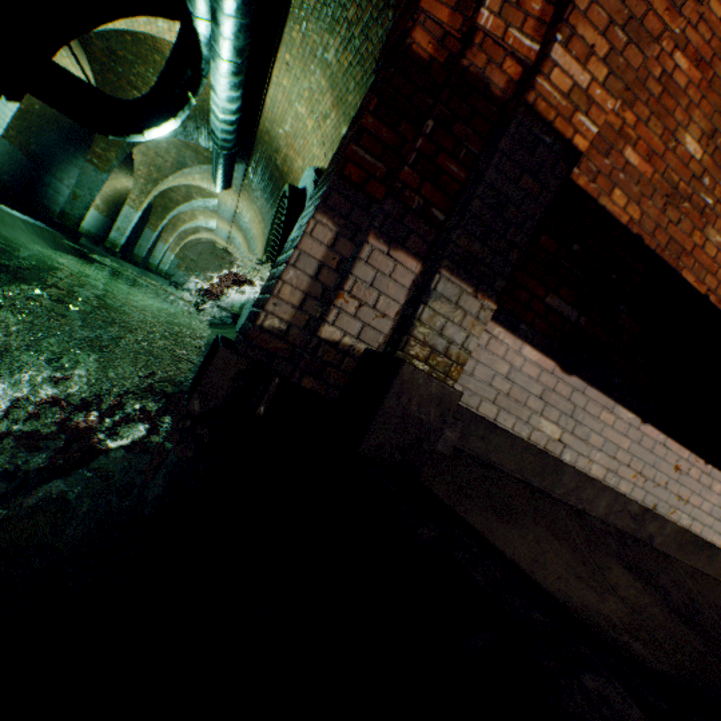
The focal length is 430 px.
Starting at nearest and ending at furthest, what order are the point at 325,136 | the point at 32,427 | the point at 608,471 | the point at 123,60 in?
the point at 32,427
the point at 608,471
the point at 325,136
the point at 123,60

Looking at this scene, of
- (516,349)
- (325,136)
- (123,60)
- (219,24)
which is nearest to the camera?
(516,349)

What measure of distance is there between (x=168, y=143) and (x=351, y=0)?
11.4 m

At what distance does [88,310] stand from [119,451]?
4187 mm

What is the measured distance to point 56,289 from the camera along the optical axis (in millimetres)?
5110

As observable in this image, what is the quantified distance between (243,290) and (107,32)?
10535mm

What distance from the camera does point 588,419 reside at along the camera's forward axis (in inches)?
120

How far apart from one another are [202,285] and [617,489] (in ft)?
117

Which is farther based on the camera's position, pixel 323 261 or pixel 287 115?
pixel 287 115

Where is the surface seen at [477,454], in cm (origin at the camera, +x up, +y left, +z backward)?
(-58, -72, -265)

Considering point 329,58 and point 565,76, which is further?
point 329,58

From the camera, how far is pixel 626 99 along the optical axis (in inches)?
109

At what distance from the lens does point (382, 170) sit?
7.79 ft

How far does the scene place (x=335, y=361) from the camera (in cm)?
227

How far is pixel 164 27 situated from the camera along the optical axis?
7047 mm

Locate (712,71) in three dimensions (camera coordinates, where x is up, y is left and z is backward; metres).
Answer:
(1.99, -2.42, -2.98)

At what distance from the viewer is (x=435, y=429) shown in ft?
6.41

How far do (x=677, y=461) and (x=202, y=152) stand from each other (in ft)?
49.1

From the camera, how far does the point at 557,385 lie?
2.91 meters

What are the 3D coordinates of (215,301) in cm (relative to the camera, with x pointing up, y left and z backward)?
(497, 1204, -3524)

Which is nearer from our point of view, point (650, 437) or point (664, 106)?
point (664, 106)

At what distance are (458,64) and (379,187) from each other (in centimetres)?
75

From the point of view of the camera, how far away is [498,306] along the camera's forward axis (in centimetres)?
267
